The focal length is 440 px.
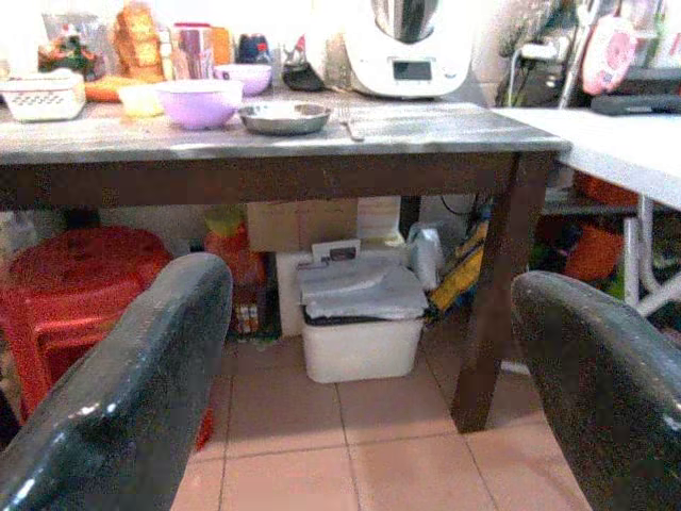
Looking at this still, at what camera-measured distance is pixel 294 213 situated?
116.5 centimetres

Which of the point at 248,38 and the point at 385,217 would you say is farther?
the point at 385,217

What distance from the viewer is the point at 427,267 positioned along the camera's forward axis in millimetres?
1228

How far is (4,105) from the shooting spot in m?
0.82

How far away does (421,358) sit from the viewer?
4.211 ft

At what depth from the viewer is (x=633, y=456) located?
6.3cm

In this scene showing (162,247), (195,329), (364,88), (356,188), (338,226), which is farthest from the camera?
(338,226)

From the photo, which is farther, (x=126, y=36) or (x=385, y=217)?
(x=385, y=217)

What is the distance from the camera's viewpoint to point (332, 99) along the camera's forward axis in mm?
1012

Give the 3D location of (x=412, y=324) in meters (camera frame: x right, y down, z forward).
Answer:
(0.170, 0.178, 1.099)

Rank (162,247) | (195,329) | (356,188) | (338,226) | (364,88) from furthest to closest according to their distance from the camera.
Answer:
(338,226) → (364,88) → (162,247) → (356,188) → (195,329)

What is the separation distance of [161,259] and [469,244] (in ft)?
2.50

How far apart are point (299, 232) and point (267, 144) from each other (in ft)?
1.92

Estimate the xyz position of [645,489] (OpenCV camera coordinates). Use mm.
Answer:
(43, 34, 62)

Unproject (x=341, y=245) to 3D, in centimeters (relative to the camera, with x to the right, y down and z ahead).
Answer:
(-1.2, -2.4, 118.4)

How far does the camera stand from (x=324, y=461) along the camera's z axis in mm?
972

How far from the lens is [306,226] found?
47.04 inches

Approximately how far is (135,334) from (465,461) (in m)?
1.06

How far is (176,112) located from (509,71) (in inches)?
37.54

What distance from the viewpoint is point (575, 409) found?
0.08m

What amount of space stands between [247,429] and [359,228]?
61.8 cm

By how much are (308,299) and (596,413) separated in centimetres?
100.4

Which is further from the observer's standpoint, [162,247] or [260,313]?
[260,313]
